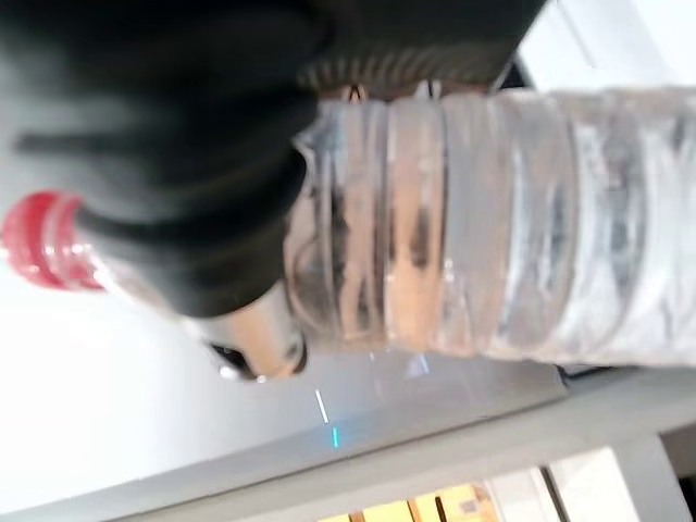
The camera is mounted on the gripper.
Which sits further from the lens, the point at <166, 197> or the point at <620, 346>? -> the point at <620, 346>
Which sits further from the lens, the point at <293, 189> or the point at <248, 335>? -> the point at <248, 335>
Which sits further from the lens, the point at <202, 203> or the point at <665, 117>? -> the point at <665, 117>
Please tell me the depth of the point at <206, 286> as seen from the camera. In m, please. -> 0.077 m
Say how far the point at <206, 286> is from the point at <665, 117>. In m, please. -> 0.126 m
